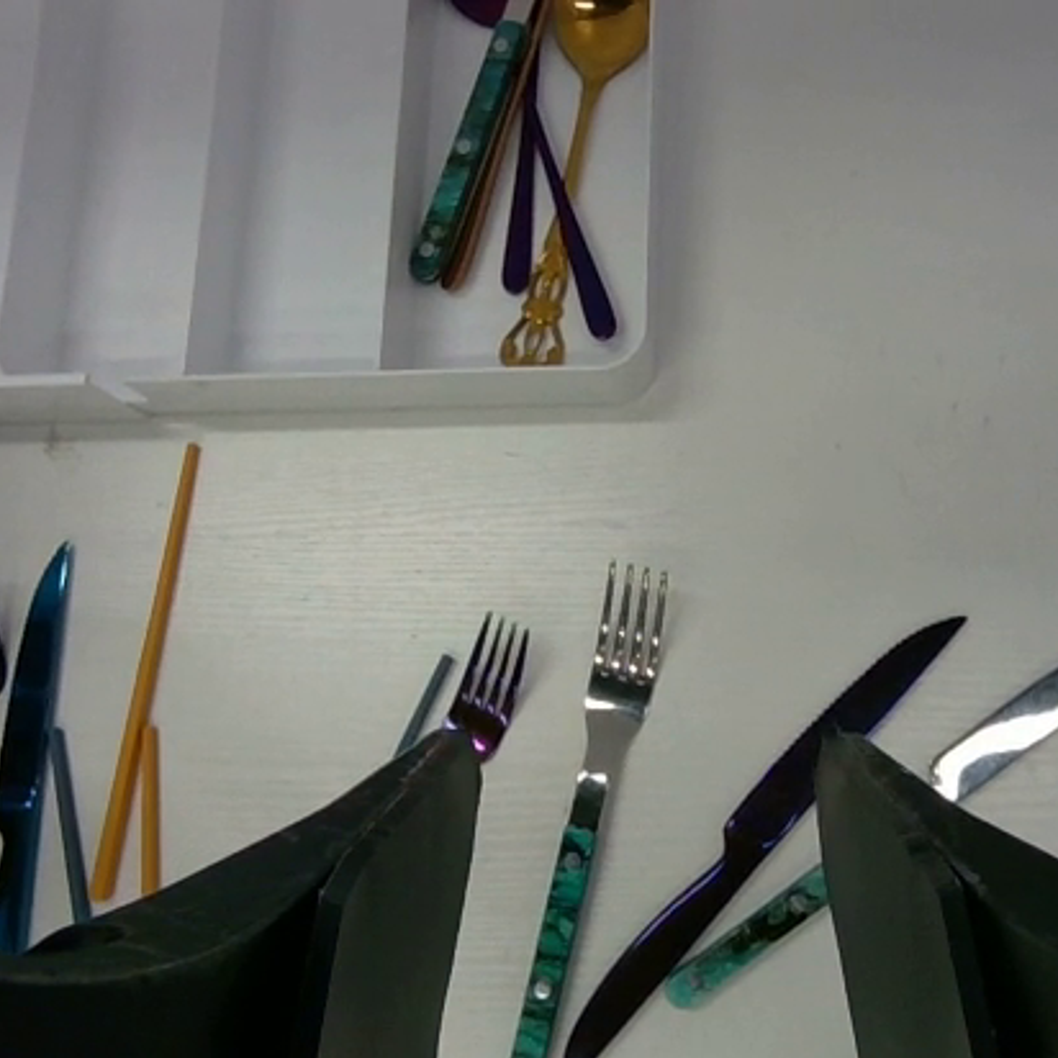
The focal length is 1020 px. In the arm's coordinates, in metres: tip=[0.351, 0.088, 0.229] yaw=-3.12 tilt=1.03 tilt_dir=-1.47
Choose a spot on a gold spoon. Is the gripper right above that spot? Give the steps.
Gold spoon: pixel (589, 50)
Where the gripper would land: (727, 776)
Gap right in the picture ≈ -0.051 m
Gap up in the picture ≈ 0.292 m
Picture right, in the arm's axes = (cos(yaw), sin(yaw)) = (cos(-3.12), sin(-3.12)) = (-1.000, -0.022)
Picture up, in the arm's axes = (-sin(yaw), cos(yaw)) = (0.022, -1.000)
Move = gap right × picture right + gap up × picture up = -0.051 × (-1.000, -0.022) + 0.292 × (0.022, -1.000) = (0.057, -0.291) m
New position = tip + move = (0.351, 0.088) + (0.057, -0.291) = (0.408, -0.203) m
Length of the move = √(0.057² + (-0.291)²) = 0.297 m
Lined up (within 0.02 m)? 0.297 ≥ 0.02, so no
